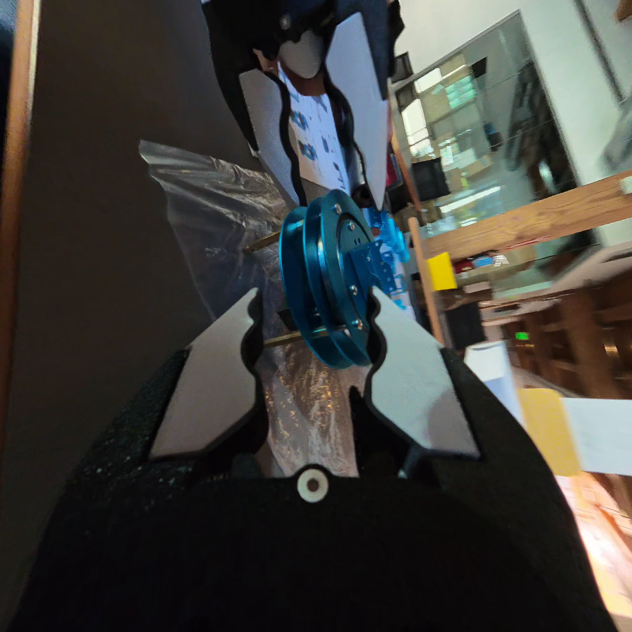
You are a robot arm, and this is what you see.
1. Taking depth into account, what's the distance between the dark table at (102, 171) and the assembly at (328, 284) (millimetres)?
Around 117 mm.
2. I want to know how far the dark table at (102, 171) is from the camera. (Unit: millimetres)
It's about 122 mm away.
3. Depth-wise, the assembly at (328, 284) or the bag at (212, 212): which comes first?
The assembly is closest.
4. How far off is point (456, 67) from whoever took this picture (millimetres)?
Around 4122 mm.
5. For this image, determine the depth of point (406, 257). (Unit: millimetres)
Point (406, 257) sits about 702 mm away.
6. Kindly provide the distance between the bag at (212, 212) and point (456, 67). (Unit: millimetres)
Best guess: 5917 mm.
